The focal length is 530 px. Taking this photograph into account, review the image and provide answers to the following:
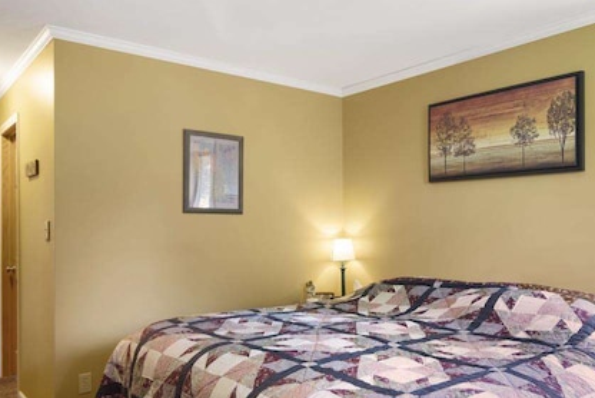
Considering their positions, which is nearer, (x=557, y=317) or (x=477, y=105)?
(x=557, y=317)

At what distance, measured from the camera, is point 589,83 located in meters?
2.93

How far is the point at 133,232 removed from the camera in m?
3.37

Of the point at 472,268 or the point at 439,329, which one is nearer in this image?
the point at 439,329

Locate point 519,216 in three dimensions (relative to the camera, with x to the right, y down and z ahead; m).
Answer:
(1.36, 0.11, 3.22)

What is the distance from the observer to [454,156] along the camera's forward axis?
11.8ft

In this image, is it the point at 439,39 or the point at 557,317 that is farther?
the point at 439,39

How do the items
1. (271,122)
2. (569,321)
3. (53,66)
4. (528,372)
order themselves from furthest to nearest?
(271,122) → (53,66) → (569,321) → (528,372)

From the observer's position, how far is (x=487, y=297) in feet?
9.27

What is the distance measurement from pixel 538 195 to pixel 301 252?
6.00 ft

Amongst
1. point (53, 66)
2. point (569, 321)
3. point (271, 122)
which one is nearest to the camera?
point (569, 321)

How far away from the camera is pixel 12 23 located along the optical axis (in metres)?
3.11

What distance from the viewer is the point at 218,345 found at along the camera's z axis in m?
2.25

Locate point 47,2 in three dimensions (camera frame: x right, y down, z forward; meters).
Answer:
(-1.29, -1.01, 2.84)

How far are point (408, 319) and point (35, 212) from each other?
96.7 inches

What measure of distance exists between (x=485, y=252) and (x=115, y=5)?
103 inches

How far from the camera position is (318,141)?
14.4 feet

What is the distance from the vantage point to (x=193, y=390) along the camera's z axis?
206cm

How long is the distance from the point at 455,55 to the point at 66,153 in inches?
101

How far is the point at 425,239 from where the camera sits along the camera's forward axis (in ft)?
12.4

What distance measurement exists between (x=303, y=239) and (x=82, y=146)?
5.91ft

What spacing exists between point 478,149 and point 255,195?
5.28 ft

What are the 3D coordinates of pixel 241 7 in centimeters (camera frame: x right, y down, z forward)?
(-30, -102, 294)
